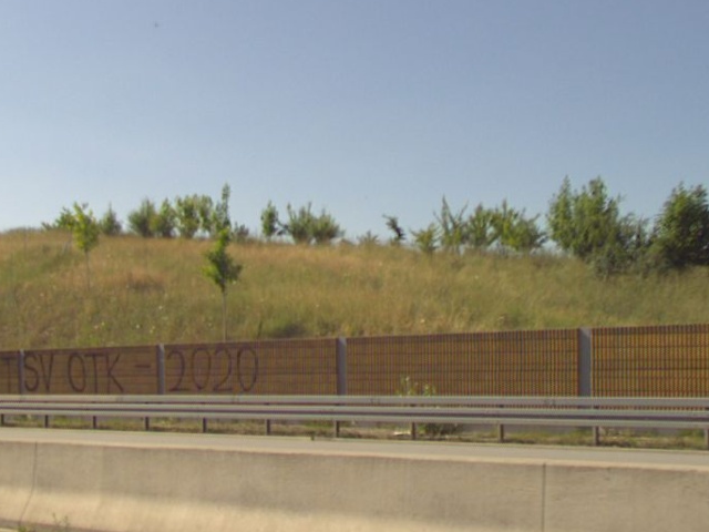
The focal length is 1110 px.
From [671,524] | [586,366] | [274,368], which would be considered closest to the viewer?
[671,524]

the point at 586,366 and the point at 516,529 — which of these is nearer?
the point at 516,529

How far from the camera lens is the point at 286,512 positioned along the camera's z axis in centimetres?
829

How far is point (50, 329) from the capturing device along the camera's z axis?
43.4 meters

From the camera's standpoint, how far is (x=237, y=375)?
92.6ft

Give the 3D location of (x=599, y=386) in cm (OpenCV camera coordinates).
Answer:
(488, 240, 2298)

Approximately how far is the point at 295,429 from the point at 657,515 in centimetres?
2010

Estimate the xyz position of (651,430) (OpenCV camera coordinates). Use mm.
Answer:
(5776, 3168, 22427)

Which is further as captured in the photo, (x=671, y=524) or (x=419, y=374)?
(x=419, y=374)

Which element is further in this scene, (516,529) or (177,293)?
(177,293)

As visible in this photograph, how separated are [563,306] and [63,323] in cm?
2003

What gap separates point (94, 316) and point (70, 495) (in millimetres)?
34571

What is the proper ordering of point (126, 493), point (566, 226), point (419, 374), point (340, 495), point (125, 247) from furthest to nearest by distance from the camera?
1. point (125, 247)
2. point (566, 226)
3. point (419, 374)
4. point (126, 493)
5. point (340, 495)

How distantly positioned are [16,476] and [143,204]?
175 feet

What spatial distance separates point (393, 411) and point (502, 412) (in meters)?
2.45

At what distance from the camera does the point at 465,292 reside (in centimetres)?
4064

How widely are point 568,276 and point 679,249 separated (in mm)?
4582

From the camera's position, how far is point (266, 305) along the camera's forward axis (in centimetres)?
3900

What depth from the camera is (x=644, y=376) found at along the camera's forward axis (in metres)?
22.5

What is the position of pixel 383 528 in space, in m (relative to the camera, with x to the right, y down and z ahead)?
(0.20, 1.79, 7.74)

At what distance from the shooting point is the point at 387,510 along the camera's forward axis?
781cm

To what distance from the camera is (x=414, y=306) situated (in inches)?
1452

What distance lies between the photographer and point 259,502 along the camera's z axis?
8.42 m
